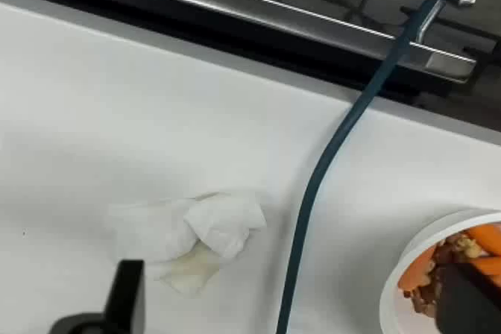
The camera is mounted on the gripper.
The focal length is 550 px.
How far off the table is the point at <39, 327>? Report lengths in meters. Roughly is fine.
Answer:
0.00m
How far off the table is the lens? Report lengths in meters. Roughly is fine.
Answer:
0.37m
